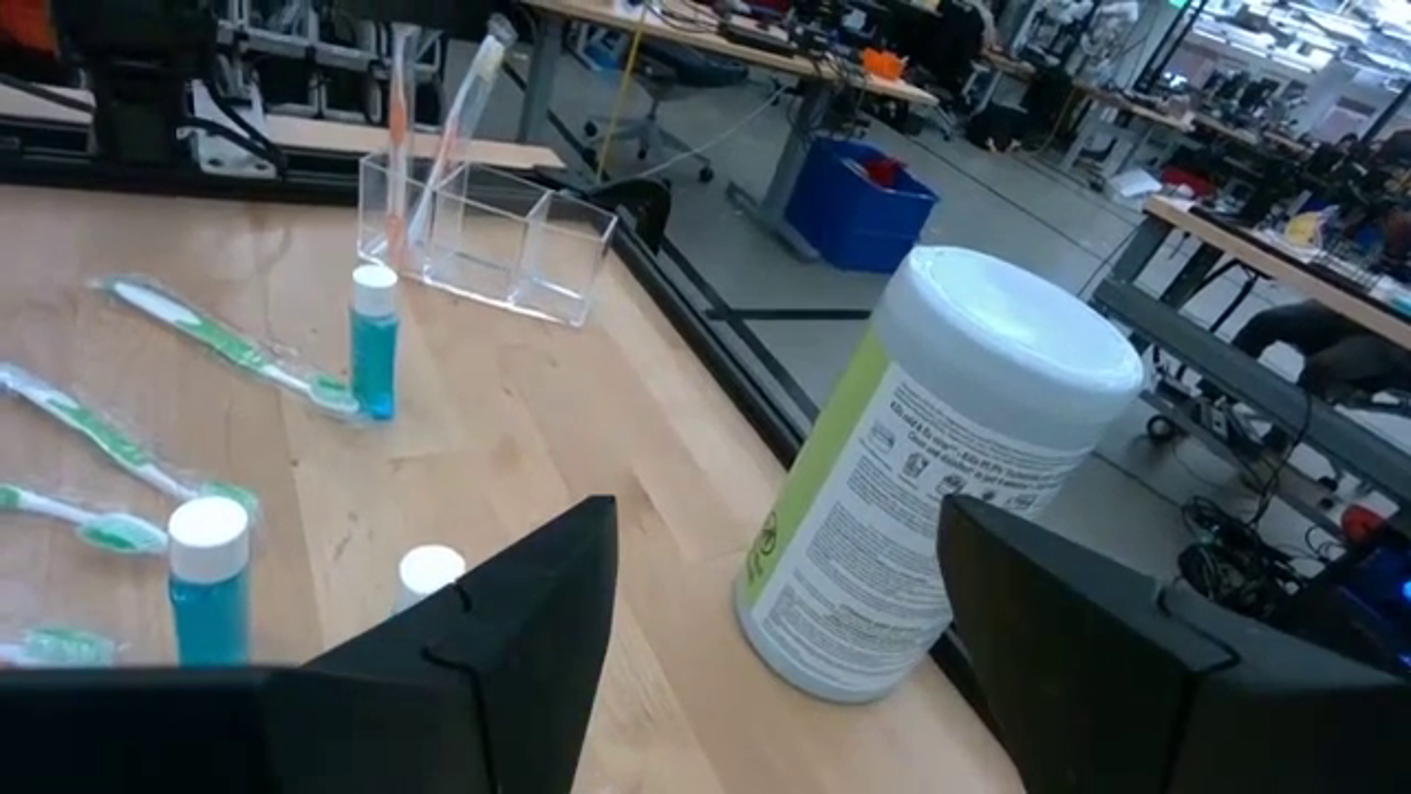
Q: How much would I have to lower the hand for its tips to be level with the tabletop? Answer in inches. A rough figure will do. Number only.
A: 9
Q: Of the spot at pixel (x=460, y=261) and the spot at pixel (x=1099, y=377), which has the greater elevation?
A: spot at pixel (x=1099, y=377)
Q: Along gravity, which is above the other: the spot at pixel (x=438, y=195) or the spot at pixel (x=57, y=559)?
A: spot at pixel (x=438, y=195)
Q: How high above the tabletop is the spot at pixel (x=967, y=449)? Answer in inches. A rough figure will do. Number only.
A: 7
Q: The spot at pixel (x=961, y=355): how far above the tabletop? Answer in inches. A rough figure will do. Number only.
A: 8
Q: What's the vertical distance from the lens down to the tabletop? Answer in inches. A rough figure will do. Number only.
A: 12
